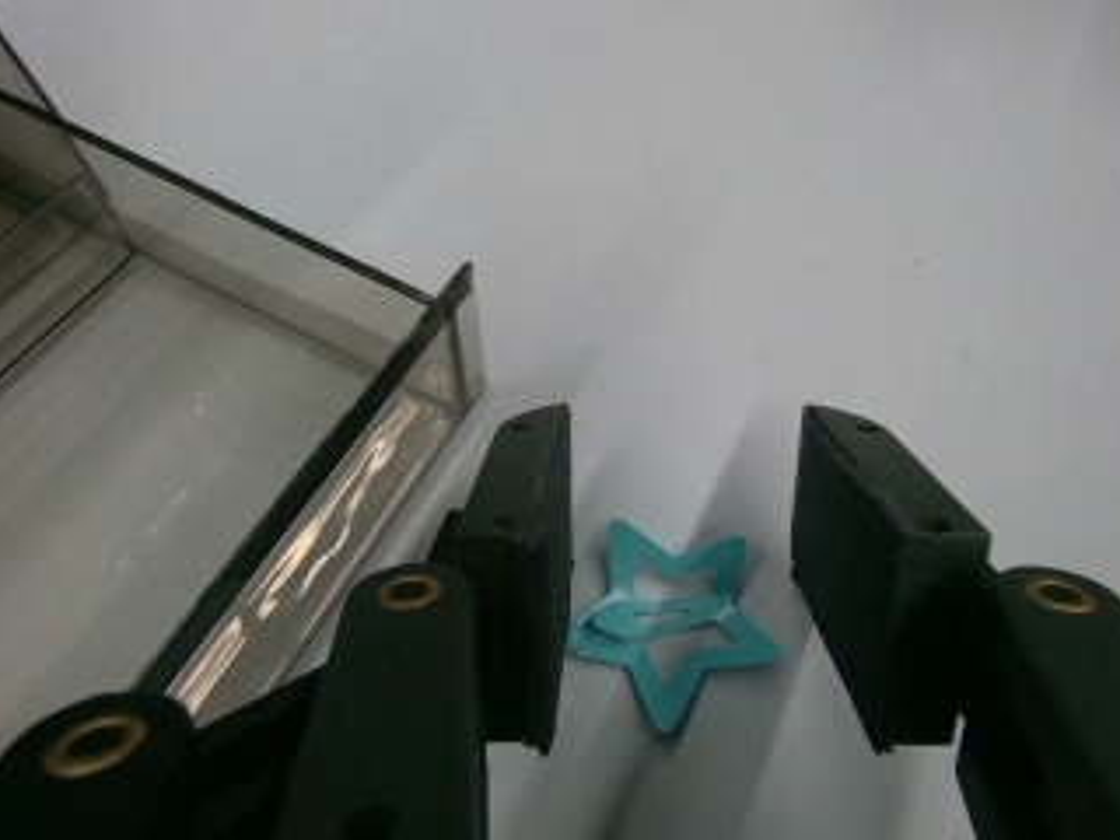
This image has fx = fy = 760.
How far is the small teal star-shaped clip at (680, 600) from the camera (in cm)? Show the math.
True size ~ 2.6 cm
Edges: (593, 661), (743, 557)
Apparent size = sqrt((743 - 593)**2 + (661 - 557)**2) = 183 px
Depth = focal length * true size / apparent size = 760 * 2.6 / 183 = 10.8 cm
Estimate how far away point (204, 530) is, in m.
0.11
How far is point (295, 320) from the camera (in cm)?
12.2
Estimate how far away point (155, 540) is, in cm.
10.5
